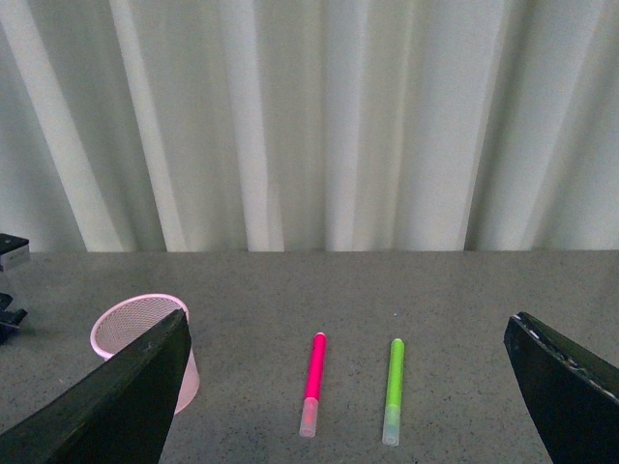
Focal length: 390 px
Coming at the green pen at <397, 360> from the side nearest the gripper: is that from the right or left in the image?
Left.
Would the green pen at <397, 360> survive a crop that discards everything to the left of the gripper?
Yes.
